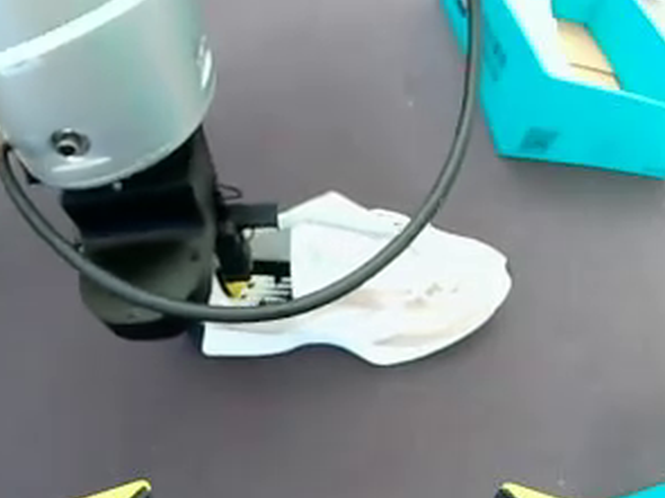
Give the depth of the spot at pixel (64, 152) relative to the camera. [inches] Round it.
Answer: Roughly 6 inches from the viewpoint.
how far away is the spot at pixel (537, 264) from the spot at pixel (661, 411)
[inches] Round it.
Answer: Around 9 inches.
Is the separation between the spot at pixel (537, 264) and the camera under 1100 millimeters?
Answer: yes
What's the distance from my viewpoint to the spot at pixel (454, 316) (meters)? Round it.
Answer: Depth: 0.39 meters.
